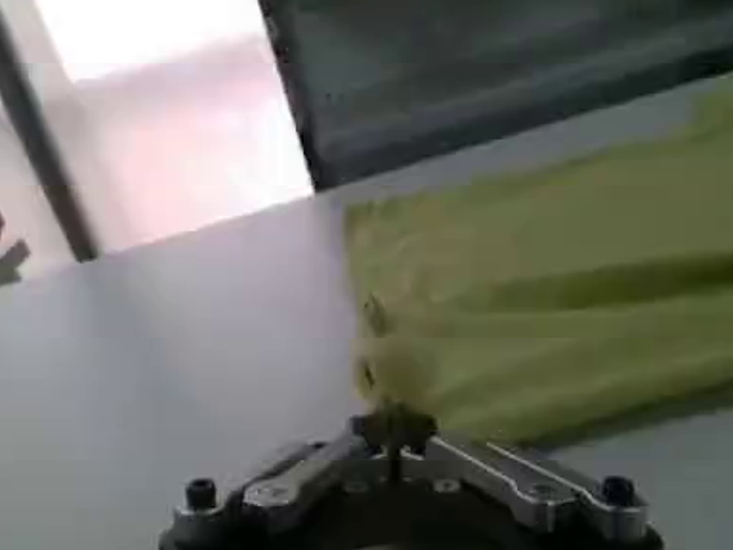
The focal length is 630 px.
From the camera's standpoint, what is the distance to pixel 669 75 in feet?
4.734

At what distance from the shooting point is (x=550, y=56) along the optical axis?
1223 mm

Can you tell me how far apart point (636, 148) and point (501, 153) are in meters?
0.117

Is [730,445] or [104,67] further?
[104,67]

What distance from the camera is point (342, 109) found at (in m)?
1.281

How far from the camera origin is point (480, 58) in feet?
4.544

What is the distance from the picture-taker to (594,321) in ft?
0.885

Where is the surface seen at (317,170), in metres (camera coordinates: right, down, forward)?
(-0.078, -0.165, 0.997)

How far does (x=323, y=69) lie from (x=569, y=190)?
1.076m

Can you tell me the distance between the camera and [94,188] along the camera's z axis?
1.661 m

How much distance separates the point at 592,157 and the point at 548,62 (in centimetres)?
81.0

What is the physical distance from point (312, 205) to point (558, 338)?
32.2cm

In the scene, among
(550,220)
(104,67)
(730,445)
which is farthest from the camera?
(104,67)

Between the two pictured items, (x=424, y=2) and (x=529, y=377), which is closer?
(x=529, y=377)

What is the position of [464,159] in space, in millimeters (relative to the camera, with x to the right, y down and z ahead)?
(86, -101, 553)

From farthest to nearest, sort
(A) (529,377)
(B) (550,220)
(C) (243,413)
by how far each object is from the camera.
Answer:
(B) (550,220) → (C) (243,413) → (A) (529,377)

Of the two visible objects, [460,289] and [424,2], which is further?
[424,2]

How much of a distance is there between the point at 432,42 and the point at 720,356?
1289 mm

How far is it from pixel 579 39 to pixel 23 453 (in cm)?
130.0

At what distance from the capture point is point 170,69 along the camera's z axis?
155.0 cm

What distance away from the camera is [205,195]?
1.683m

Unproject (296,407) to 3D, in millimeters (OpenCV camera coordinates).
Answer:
(-30, 58, 274)

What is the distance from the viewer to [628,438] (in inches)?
8.13
